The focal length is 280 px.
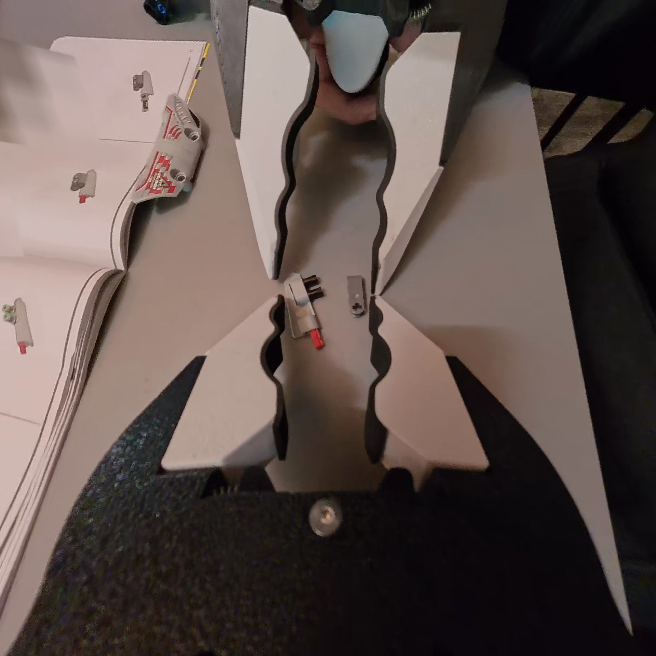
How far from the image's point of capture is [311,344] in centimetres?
15.1

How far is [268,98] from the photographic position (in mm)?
108

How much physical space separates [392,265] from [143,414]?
121mm

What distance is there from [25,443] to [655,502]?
0.30 metres

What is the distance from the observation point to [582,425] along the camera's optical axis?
0.433ft

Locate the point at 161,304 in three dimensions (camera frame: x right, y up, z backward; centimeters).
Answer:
(-9.8, 1.4, -16.2)

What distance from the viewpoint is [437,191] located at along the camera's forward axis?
0.17 m

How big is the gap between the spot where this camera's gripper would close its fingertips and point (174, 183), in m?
0.12

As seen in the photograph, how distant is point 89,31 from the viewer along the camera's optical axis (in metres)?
0.23

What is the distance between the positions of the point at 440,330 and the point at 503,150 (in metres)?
0.13

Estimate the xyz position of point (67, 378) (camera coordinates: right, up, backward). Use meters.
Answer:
(-0.138, -0.027, -0.146)

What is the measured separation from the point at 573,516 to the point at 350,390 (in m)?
0.10

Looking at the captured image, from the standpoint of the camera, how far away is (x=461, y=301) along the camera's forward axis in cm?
15.2

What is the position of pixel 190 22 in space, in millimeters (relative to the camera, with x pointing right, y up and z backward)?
(-111, 245, -221)

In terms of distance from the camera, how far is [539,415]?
0.14 metres

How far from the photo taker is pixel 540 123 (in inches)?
41.48

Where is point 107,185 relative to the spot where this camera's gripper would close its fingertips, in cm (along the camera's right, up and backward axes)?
(-13.8, 7.5, -2.0)

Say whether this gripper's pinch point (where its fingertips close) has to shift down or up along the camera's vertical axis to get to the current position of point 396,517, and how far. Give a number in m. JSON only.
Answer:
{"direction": "down", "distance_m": 0.049}

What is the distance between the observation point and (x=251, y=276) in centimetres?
16.3

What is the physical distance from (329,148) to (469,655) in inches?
8.63

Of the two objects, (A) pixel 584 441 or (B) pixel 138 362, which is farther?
(B) pixel 138 362

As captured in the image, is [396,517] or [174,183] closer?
[396,517]

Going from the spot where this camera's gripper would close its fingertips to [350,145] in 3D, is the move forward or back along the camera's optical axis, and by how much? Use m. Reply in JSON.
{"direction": "forward", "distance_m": 0.029}

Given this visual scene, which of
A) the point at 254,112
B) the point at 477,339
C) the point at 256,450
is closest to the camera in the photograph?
the point at 256,450

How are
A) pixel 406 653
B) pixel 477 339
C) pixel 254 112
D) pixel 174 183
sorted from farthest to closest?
pixel 174 183 > pixel 477 339 > pixel 254 112 > pixel 406 653

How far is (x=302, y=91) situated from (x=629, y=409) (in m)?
0.20

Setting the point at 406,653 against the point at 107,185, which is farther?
the point at 107,185
